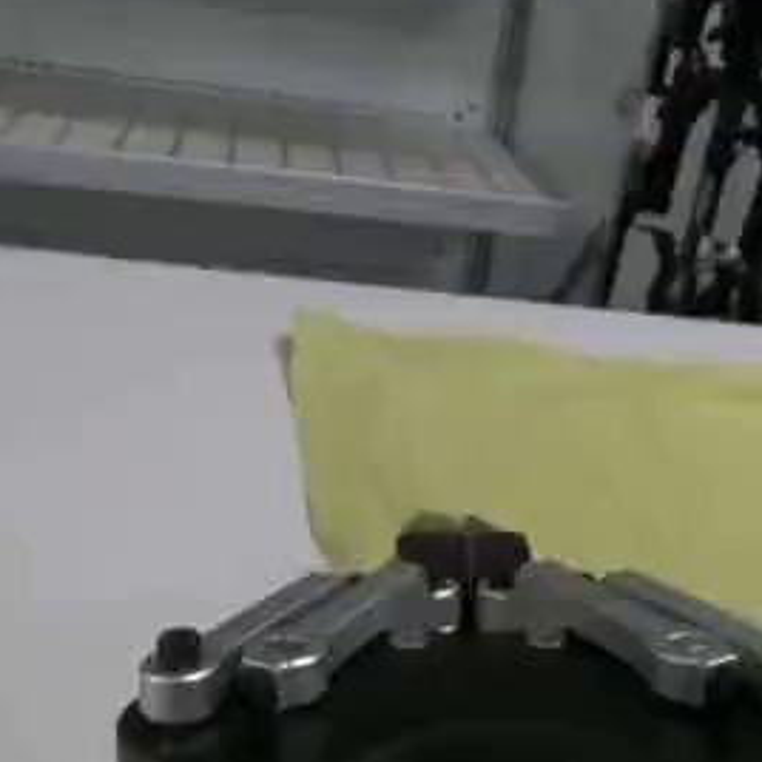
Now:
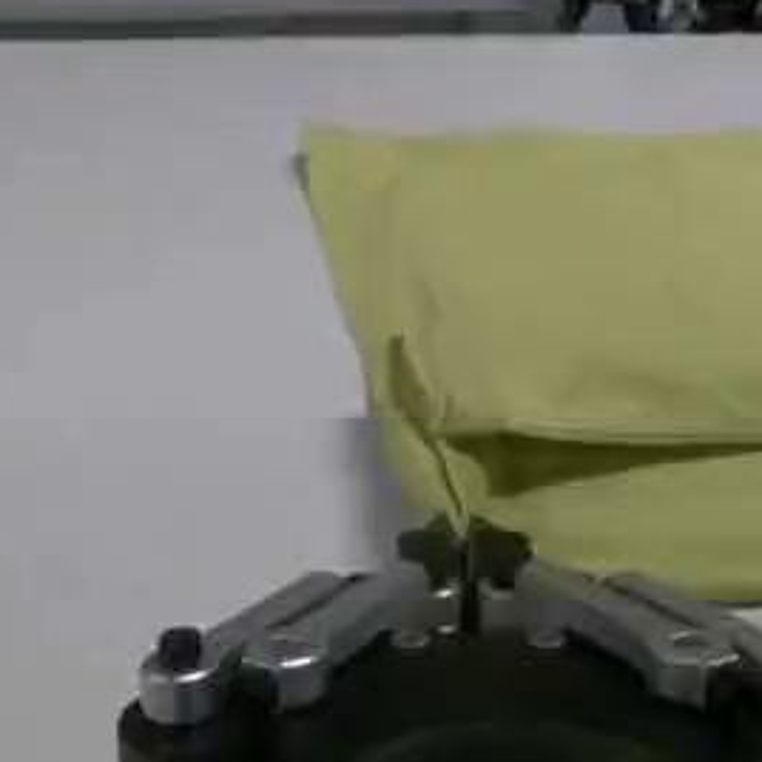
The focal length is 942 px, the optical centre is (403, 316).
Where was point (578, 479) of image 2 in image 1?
out of view
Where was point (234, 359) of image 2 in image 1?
out of view
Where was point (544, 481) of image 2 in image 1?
out of view
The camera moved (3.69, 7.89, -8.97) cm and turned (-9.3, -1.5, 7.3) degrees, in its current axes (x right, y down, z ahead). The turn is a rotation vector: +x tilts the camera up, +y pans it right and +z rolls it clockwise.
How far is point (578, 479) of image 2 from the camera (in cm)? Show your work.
Same point in image 1: out of view, so can't triangulate
Depth by eye ~ 24.4 cm
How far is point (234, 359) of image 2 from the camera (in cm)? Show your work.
Same point in image 1: out of view, so can't triangulate
Depth by eye ~ 29.8 cm
